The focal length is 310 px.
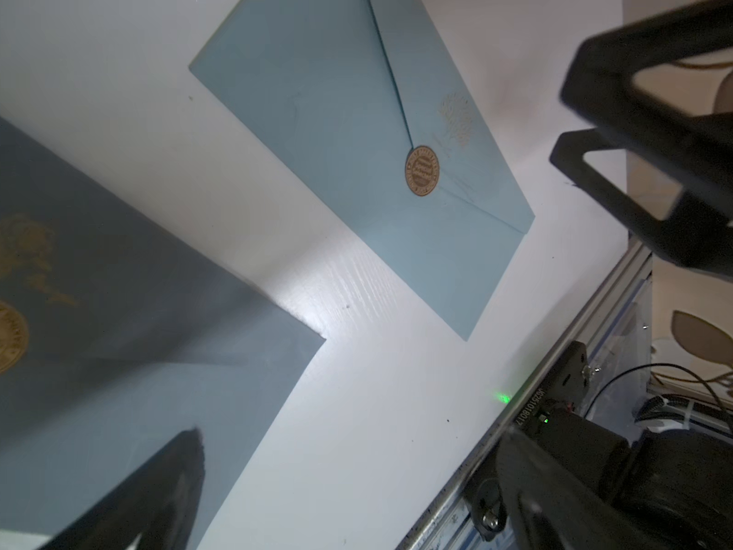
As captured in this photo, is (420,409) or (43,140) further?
(420,409)

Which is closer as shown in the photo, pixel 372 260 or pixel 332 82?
pixel 332 82

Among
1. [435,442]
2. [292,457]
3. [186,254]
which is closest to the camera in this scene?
[186,254]

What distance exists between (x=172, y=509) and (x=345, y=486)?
131 mm

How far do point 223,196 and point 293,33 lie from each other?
71 millimetres

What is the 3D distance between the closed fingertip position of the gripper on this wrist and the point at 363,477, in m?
0.12

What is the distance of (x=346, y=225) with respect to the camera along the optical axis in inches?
6.18

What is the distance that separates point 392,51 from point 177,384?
178 millimetres

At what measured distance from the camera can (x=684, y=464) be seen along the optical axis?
0.746 feet

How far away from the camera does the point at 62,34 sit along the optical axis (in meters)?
0.09

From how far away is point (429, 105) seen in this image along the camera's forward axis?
0.17 meters

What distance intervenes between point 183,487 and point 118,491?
1.9 cm

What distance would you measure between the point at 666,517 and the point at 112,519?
0.30m

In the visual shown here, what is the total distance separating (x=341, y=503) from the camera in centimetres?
18.8

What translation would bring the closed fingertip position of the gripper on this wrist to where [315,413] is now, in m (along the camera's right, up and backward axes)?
(-0.024, -0.020, -0.071)

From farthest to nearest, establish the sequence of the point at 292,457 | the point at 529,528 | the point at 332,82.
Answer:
1. the point at 292,457
2. the point at 332,82
3. the point at 529,528

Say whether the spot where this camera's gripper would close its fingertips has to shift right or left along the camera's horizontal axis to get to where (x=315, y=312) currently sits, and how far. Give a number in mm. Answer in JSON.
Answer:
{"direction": "left", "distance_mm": 22}

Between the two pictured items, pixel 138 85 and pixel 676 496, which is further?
pixel 676 496

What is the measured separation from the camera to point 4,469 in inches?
3.84

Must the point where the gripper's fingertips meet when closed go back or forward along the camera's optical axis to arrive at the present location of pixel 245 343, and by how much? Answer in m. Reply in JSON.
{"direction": "forward", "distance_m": 0.042}

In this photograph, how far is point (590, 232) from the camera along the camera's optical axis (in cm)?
32.1

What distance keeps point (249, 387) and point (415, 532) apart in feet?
0.62

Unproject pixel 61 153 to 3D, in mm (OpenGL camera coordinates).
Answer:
(-98, 37, -94)

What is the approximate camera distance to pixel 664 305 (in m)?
0.47

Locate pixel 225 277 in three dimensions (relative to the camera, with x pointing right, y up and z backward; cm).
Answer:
(-6.1, -0.1, -12.8)

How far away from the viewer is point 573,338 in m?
0.34

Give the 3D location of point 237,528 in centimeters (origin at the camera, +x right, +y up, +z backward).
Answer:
(-6.5, -11.9, -15.1)
